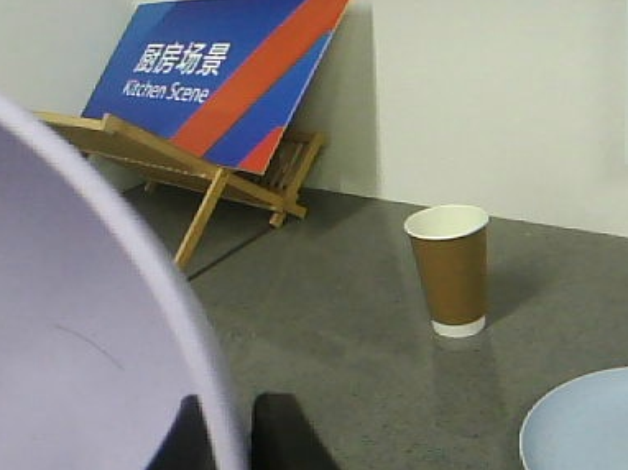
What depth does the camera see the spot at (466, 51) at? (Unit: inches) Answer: Maybe 45.0 in.
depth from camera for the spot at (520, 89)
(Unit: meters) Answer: About 1.111 m.
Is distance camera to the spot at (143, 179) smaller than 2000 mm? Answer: yes
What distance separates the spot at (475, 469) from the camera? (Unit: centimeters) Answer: The camera is 72.7 cm from the spot at (475, 469).
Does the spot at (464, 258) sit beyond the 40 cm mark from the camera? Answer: yes
